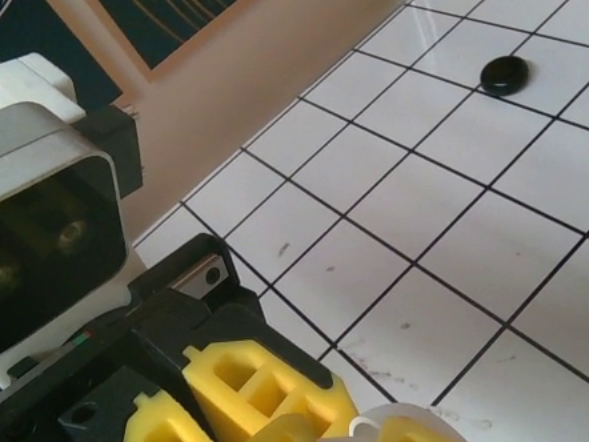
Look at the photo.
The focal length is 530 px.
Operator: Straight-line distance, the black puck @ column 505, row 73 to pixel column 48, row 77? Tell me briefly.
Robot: approx 19.5 in
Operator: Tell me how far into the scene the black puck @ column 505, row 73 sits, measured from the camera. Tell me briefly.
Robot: About 21.0 in from the camera.
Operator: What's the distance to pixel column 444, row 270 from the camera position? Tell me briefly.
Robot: Somewhere near 17.2 in.
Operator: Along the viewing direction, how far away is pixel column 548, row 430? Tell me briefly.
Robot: Somewhere near 12.8 in.
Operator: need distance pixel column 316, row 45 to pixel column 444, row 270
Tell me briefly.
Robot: Somewhere around 17.8 in.
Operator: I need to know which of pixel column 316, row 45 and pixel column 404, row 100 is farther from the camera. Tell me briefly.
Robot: The farther one is pixel column 316, row 45.
